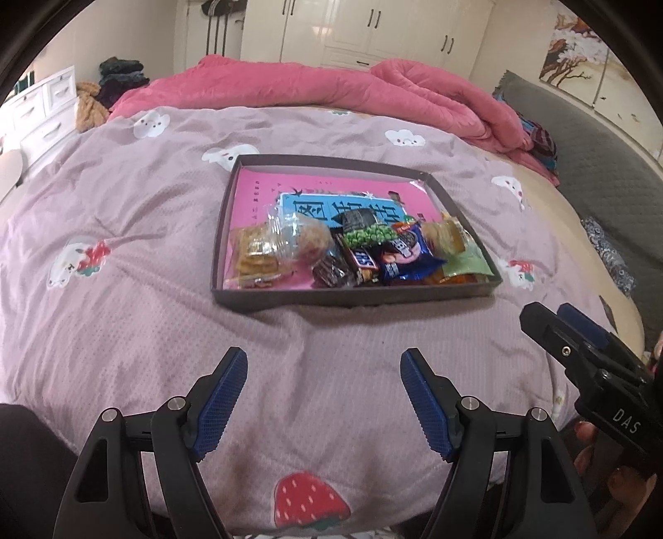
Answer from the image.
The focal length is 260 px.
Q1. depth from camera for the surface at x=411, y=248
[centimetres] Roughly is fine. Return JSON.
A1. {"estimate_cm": 23}

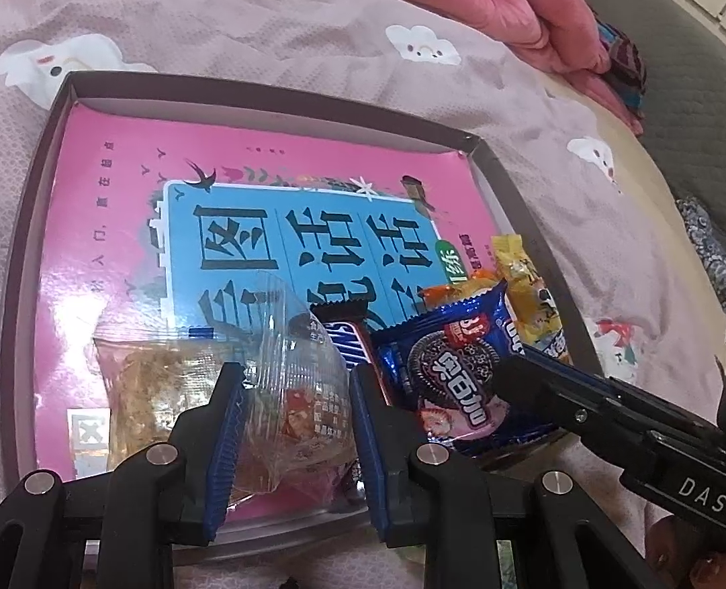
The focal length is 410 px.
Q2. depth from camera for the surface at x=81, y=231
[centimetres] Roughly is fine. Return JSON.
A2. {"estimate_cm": 15}

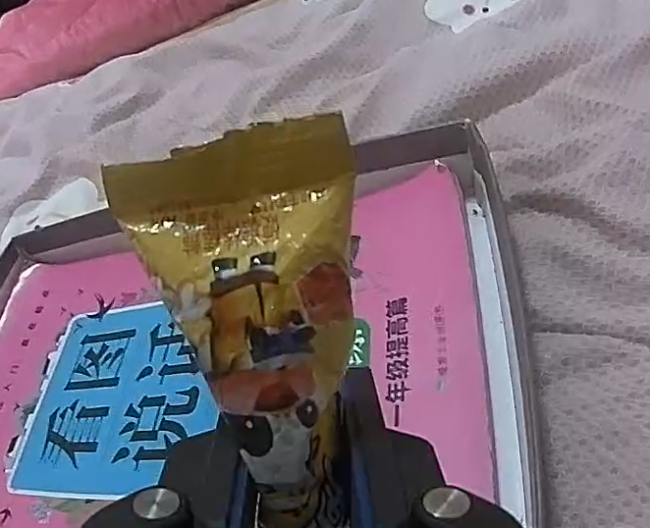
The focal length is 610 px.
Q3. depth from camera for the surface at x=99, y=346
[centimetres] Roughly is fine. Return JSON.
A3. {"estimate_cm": 31}

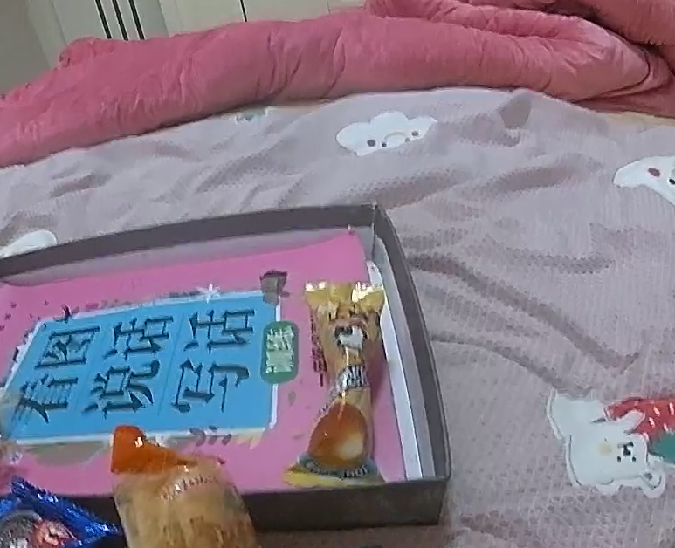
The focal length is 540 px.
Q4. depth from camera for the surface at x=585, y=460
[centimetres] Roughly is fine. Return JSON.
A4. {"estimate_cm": 21}

